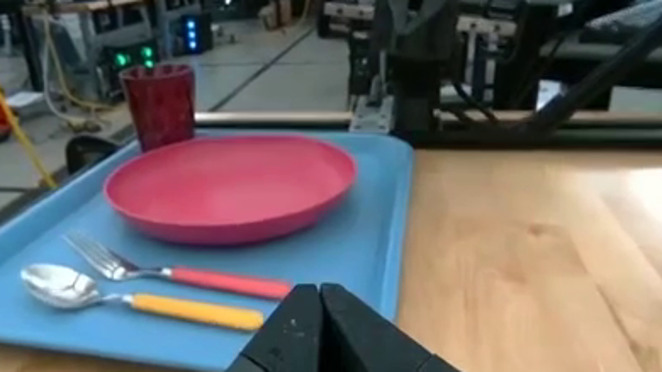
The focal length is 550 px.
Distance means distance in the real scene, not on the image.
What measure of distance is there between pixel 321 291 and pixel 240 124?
719mm

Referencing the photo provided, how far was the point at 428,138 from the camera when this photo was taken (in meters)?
0.71

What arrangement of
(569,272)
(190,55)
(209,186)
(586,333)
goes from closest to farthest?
(586,333)
(569,272)
(209,186)
(190,55)

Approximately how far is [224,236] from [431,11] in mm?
259

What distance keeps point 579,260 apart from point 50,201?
19.01 inches

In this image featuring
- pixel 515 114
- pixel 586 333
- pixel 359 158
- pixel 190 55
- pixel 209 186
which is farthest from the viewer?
pixel 190 55

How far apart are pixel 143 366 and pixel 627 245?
38.9cm

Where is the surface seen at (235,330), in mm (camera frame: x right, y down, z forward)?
(-66, 99, 366)

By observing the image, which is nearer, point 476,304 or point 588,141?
point 476,304

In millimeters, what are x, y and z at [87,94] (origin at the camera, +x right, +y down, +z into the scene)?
(-2210, -834, 4819)

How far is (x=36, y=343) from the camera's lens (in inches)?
12.75

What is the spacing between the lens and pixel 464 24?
0.52 meters

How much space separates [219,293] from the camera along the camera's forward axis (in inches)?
16.11

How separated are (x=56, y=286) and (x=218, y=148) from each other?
0.30 meters

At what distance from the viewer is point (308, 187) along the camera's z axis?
57.2cm

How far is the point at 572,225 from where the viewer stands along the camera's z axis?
506 mm

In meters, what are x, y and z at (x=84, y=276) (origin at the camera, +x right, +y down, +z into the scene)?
(-0.191, 0.069, 0.404)

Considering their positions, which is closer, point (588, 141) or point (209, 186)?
point (209, 186)

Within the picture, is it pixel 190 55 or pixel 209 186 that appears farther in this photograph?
pixel 190 55

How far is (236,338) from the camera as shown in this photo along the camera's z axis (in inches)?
14.09

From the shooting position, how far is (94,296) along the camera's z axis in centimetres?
39.5

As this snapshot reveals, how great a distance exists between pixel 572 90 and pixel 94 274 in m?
0.57

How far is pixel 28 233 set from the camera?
484mm
